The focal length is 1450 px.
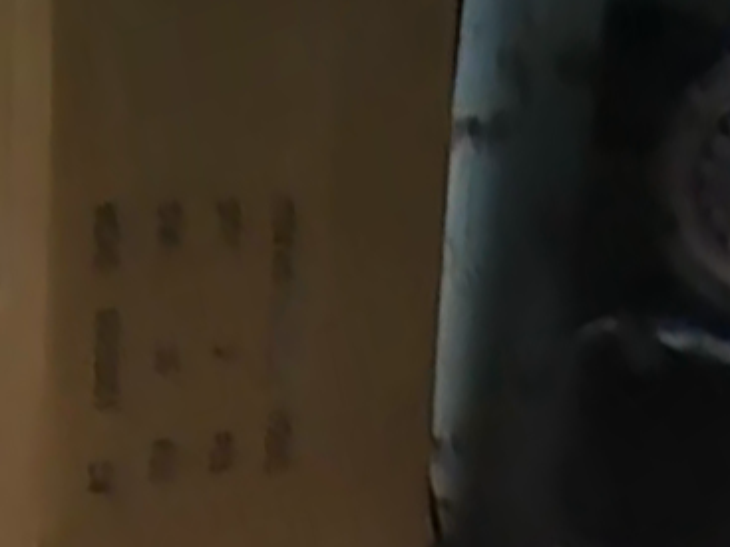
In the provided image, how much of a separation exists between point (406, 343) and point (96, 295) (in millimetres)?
382

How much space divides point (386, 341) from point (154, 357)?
262 mm

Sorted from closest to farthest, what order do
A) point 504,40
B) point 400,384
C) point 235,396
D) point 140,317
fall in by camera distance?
point 140,317 < point 235,396 < point 400,384 < point 504,40

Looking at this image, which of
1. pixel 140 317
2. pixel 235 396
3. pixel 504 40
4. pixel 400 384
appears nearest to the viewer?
pixel 140 317

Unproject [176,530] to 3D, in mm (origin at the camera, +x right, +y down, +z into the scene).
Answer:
(-169, 229, 1304)

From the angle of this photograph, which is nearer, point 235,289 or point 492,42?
point 235,289

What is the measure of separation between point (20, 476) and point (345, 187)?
14.17 inches

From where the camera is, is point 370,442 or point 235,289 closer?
point 235,289

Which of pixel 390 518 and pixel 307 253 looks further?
pixel 390 518

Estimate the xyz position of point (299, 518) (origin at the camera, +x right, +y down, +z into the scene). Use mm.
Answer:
(-63, 235, 1398)

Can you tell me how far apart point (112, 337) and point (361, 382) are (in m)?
0.30

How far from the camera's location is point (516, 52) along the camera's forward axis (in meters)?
1.58

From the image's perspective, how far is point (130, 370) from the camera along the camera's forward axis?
3.906ft

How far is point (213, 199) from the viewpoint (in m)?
1.10

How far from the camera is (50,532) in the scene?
121.9cm

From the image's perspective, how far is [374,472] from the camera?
1439mm

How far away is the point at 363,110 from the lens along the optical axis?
1145 millimetres

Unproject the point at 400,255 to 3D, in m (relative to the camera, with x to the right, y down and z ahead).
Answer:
(0.032, -0.016, 1.317)

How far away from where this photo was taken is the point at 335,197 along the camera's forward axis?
1184mm

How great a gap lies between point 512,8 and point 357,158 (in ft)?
1.56

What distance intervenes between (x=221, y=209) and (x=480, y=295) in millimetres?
609

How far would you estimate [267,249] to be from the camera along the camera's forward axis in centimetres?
119.0

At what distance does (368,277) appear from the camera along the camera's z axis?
1.30m
